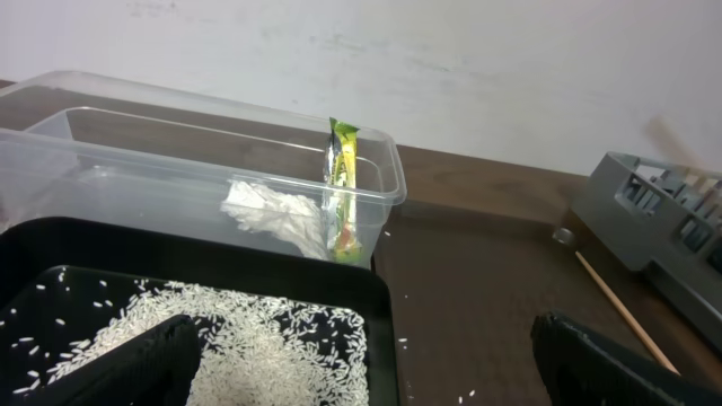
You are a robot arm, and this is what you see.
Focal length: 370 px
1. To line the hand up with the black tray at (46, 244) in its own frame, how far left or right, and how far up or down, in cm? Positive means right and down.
-23.0, 7.0
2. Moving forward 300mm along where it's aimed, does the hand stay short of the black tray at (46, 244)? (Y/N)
N
